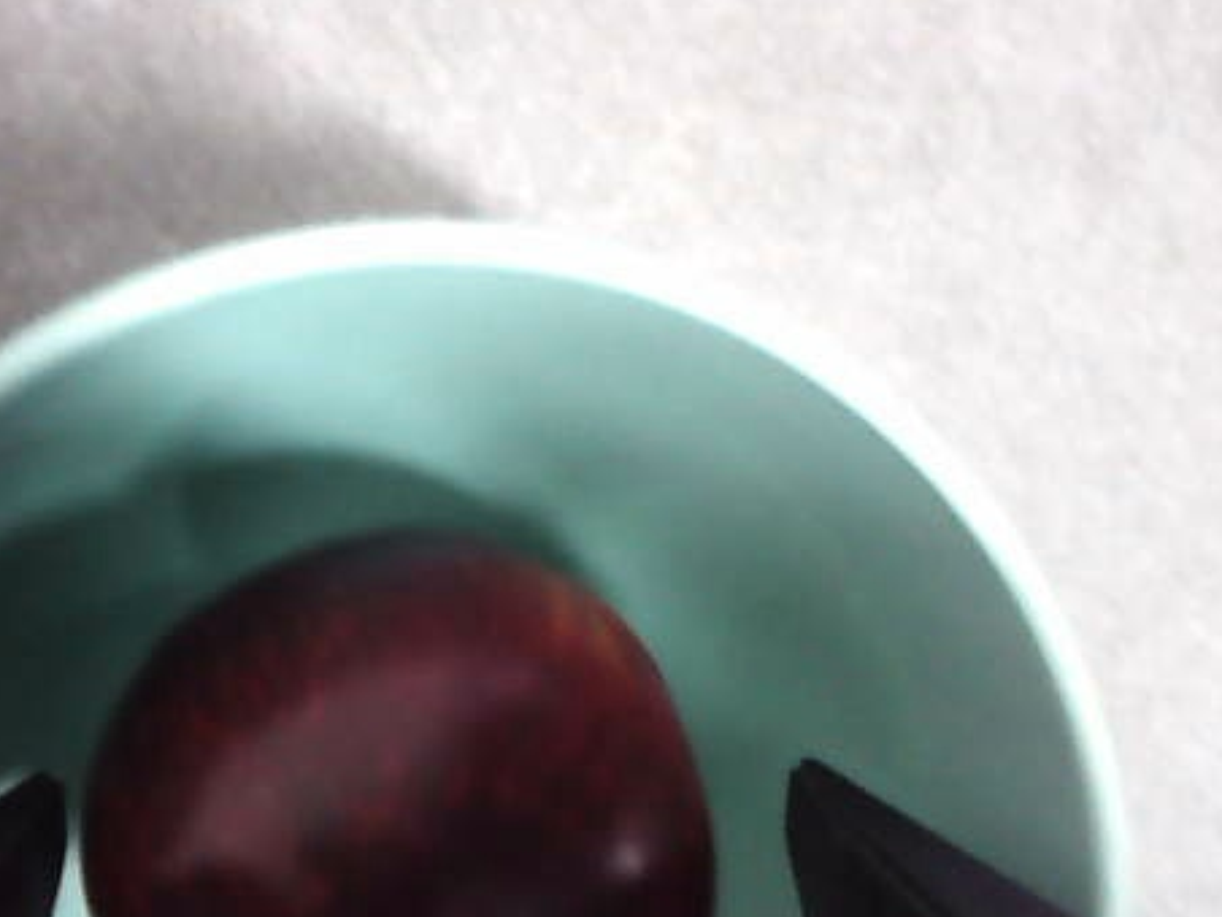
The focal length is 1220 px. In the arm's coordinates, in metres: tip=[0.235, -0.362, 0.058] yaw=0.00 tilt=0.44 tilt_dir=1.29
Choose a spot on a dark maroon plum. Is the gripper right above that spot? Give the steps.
Dark maroon plum: at (398, 848)
Going straight down, the gripper lands at: (441, 802)
Gap right in the image ≈ -0.007 m
Gap up in the image ≈ 0.001 m
Image right, in the arm's axes = (cos(yaw), sin(yaw)) = (cos(0.00), sin(0.00)) = (1.000, 0.000)
Image up, in the arm's axes = (-sin(yaw), cos(yaw)) = (0.000, 1.000)
Move = gap right * image right + gap up * image up = -0.007 * (1.000, 0.000) + 0.001 * (0.000, 1.000) = (-0.007, 0.001) m
New position = tip + move = (0.235, -0.362) + (-0.007, 0.001) = (0.228, -0.361) m
Distance to move = sqrt((-0.007)^2 + 0.001^2) = 0.007 m
Lined up (within 0.02 m)? 0.007 < 0.02, so yes
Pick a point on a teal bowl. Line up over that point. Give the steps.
Teal bowl: at (439, 371)
Going straight down, the gripper lands at: (441, 802)
Gap right in the image ≈ 0.000 m
Gap up in the image ≈ 0.044 m
Image right, in the arm's axes = (cos(yaw), sin(yaw)) = (cos(0.00), sin(0.00)) = (1.000, 0.000)
Image up, in the arm's axes = (-sin(yaw), cos(yaw)) = (0.000, 1.000)
Move = gap right * image right + gap up * image up = 0.000 * (1.000, 0.000) + 0.044 * (0.000, 1.000) = (0.000, 0.044) m
New position = tip + move = (0.235, -0.362) + (0.000, 0.044) = (0.235, -0.318) m
Distance to move = sqrt(0.000^2 + 0.044^2) = 0.044 m
Lined up before moving (within 0.02 m)? 0.044 >= 0.02, so no
